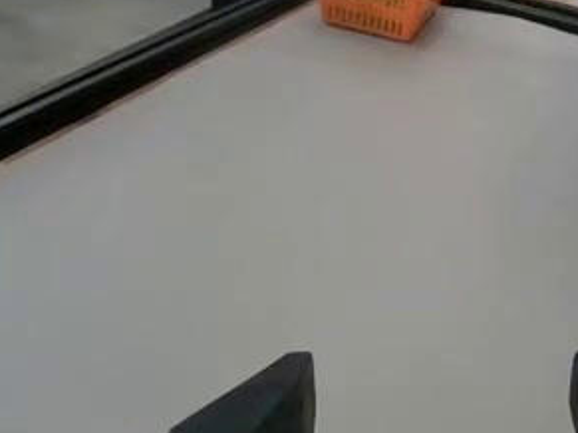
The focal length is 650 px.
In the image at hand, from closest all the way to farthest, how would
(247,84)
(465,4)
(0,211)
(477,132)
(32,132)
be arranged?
(0,211), (32,132), (477,132), (247,84), (465,4)

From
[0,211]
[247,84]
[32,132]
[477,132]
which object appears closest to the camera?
[0,211]

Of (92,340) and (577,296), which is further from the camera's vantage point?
(577,296)

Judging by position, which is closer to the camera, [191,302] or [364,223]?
[191,302]

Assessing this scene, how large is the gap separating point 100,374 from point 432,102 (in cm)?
35.2

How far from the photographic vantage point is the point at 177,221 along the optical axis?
0.375 meters

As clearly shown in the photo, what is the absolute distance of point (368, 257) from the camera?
356mm

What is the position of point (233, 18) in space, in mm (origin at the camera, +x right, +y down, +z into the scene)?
(-46, -174, 601)

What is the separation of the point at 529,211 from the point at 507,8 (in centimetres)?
39.6

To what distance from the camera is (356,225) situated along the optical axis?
1.246 ft

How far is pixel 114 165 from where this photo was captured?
0.417 meters

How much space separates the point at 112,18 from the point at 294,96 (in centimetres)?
260.5

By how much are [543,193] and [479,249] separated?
0.288ft

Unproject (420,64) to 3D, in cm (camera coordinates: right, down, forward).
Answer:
(12.1, -13.8, 58.8)

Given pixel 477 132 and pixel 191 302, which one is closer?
pixel 191 302

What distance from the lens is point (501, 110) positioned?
1.709ft

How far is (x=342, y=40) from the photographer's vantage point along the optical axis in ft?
2.031

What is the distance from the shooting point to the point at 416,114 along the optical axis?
1.649ft

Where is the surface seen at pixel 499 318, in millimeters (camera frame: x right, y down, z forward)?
(109, 53, 320)

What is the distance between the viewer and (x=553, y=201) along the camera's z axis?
41.4 cm

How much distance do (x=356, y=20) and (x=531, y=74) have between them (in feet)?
0.570

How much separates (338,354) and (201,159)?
184 millimetres

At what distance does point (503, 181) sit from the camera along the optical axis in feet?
1.409
